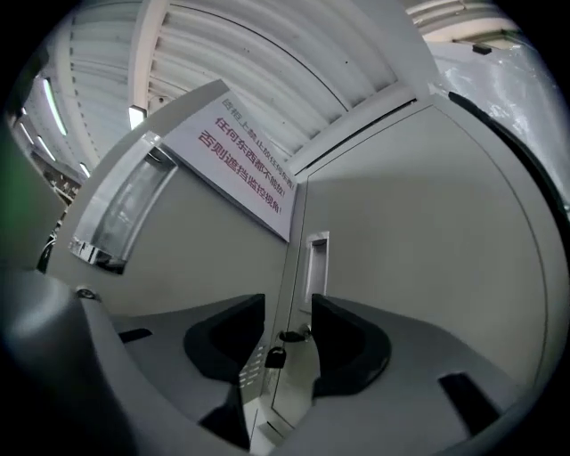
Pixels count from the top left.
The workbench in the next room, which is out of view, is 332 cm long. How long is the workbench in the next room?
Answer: The workbench in the next room is 332 cm long.
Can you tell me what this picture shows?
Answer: A wrist-camera view shows a gripper with dark fingertips in front of a pale grey metal cabinet with a Chinese-language sign on it, under a corrugated ceiling.
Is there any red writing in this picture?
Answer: Yes, there is.
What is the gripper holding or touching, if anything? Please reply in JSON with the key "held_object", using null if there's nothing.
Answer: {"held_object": null}
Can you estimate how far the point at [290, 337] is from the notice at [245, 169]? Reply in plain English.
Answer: The direct distance between the notice at [245, 169] and the point at [290, 337] works out to 201 millimeters.
